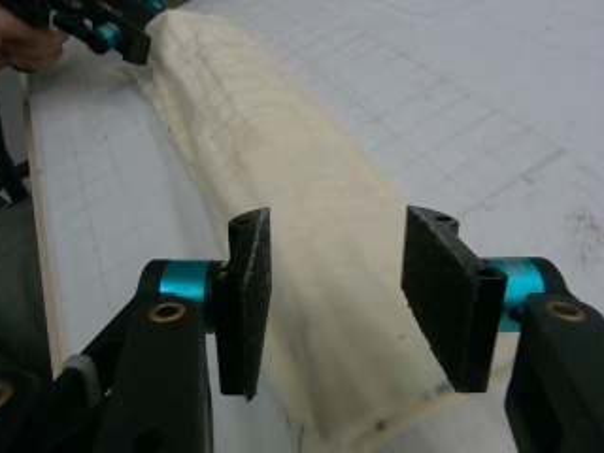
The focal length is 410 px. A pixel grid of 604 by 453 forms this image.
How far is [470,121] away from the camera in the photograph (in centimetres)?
20.9

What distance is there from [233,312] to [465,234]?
12.7 centimetres

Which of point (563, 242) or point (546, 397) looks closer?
point (546, 397)

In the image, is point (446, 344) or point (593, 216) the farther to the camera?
point (593, 216)

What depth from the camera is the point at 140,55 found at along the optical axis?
0.952 ft

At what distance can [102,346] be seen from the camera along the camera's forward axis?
0.067 meters

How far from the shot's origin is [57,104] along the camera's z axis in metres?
0.327

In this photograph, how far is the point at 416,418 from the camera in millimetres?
122

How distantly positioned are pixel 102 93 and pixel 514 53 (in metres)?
0.291

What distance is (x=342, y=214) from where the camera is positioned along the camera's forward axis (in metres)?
0.189

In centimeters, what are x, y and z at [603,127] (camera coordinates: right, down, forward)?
(13.8, -4.5, 18.9)

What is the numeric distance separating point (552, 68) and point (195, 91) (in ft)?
0.674

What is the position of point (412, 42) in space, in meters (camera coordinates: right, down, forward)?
(0.071, -0.118, 0.263)

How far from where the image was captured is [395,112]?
227 mm

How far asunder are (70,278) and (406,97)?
20.6 centimetres

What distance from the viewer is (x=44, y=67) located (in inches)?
12.83

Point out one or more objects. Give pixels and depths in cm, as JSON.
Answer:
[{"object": "cloth", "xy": [274, 142], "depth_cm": 22.1}]

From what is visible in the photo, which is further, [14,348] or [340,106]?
[14,348]
